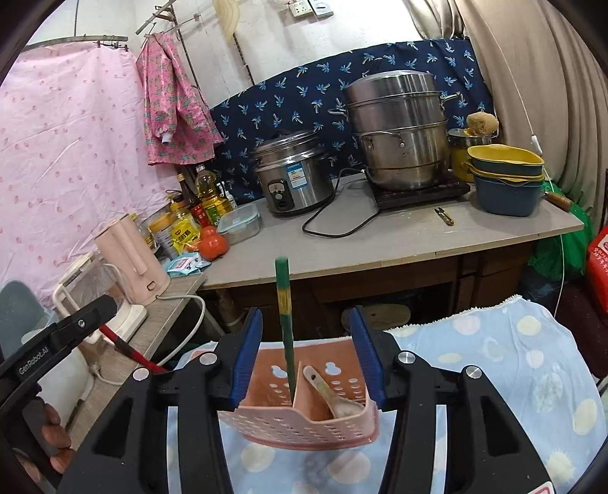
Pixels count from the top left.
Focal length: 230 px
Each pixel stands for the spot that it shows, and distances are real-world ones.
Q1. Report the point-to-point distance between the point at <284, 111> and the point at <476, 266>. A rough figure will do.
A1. It comes to 90 centimetres.

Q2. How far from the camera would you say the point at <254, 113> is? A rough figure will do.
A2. Estimated at 85 centimetres.

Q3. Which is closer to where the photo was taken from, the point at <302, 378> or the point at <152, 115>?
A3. Going with the point at <302, 378>.

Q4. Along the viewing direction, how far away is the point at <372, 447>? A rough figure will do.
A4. 20 centimetres, roughly.

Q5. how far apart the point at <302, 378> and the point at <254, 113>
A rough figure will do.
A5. Somewhere around 100 centimetres.

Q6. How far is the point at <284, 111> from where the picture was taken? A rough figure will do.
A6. Estimated at 83 centimetres.

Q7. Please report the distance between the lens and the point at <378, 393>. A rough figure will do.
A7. Roughly 7 centimetres from the viewpoint.

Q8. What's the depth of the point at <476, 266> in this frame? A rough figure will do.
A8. The point at <476, 266> sits about 56 centimetres away.

